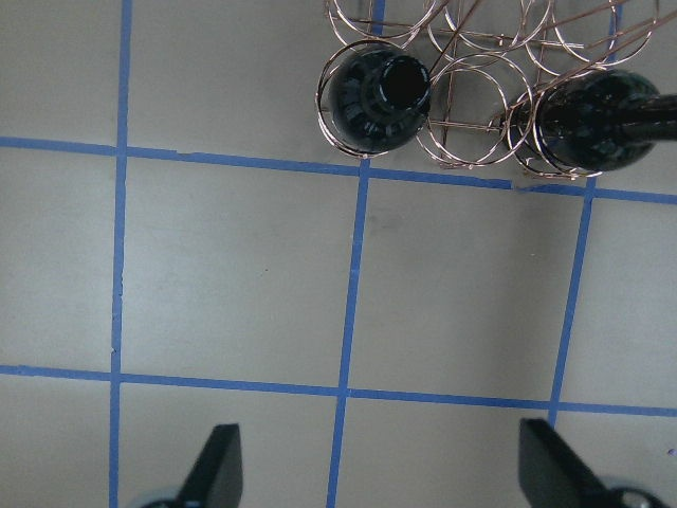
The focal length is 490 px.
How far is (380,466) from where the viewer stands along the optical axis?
0.552 m

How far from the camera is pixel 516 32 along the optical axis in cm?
48.2

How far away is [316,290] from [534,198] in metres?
0.247

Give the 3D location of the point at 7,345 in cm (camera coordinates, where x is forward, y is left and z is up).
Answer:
(51.5, 35.7, -10.1)

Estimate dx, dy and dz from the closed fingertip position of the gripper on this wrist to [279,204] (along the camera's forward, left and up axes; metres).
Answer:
(0.342, 0.078, 0.107)

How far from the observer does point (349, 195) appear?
19.79 inches

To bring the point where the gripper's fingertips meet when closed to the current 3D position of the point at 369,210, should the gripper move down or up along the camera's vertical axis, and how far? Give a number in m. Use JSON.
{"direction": "up", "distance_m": 0.102}

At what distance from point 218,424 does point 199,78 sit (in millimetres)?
365

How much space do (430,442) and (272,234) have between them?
0.958 ft

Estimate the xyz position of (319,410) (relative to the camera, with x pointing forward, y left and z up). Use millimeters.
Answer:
(539, 27, -176)

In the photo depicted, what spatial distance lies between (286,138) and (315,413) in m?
0.298

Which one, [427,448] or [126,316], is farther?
[427,448]

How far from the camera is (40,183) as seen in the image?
49.0 cm

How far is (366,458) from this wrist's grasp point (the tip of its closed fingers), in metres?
0.427

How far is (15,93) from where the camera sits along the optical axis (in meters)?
0.475

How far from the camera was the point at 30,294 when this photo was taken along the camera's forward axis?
507mm

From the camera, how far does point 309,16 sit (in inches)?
18.65

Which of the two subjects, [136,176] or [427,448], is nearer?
[136,176]

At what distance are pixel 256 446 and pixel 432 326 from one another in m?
0.236

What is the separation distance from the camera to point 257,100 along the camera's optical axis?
19.08 inches

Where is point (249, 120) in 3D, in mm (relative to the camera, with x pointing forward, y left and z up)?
(487, 95, 130)

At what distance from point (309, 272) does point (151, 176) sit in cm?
18.7

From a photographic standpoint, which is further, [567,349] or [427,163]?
[567,349]

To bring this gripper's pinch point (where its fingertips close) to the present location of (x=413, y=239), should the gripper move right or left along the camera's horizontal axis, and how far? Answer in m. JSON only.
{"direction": "right", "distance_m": 0.061}

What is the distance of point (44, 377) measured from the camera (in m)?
0.522
